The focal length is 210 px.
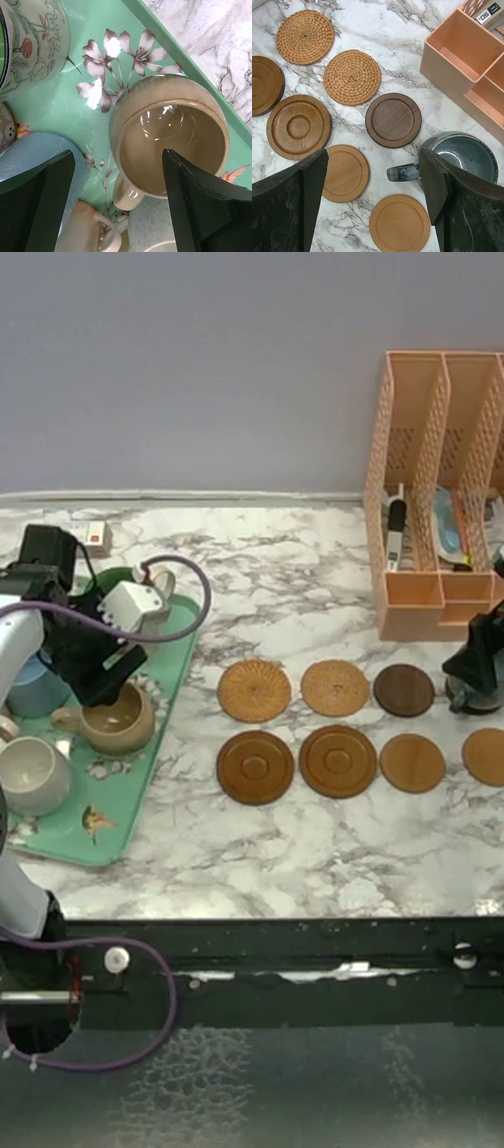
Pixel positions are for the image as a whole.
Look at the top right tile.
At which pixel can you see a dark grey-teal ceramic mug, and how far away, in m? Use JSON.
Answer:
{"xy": [466, 154], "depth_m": 0.292}

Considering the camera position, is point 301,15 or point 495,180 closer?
point 495,180

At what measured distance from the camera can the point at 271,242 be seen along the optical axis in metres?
0.07

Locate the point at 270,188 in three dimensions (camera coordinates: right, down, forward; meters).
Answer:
(-0.041, 0.024, 0.079)

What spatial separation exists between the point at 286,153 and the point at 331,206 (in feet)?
0.37

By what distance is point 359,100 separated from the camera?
34.2 cm

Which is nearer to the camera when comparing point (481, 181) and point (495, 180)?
point (481, 181)

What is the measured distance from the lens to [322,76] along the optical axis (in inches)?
14.03

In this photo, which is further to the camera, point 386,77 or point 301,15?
point 301,15

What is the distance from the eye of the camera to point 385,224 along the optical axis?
1.006ft

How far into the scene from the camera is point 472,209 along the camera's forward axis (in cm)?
6.5

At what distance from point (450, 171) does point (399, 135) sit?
228 mm

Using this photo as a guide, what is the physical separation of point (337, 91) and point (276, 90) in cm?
10.7

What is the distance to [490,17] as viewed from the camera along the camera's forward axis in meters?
0.30

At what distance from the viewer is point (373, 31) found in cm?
36.6

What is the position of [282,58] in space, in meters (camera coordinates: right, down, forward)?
(-0.172, -0.121, 0.375)

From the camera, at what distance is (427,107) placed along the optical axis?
333 mm
